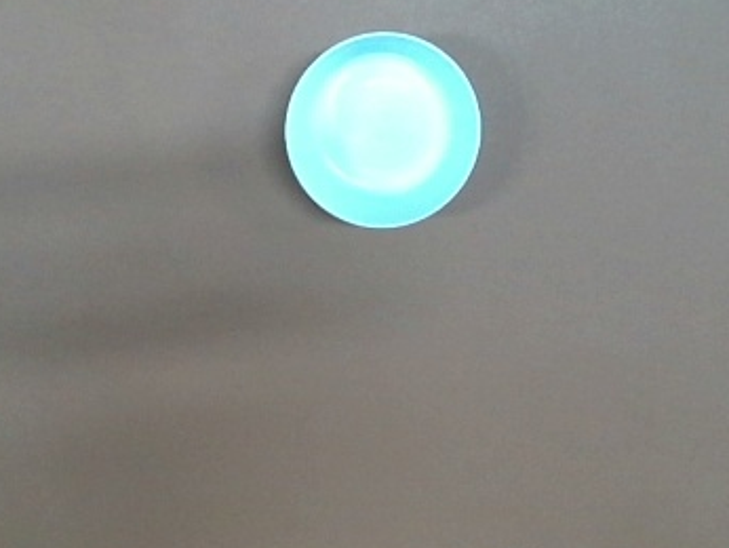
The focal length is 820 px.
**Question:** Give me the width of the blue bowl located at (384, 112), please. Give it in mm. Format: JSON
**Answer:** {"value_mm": 124}

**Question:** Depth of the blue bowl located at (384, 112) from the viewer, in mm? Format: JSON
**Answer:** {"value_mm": 534}

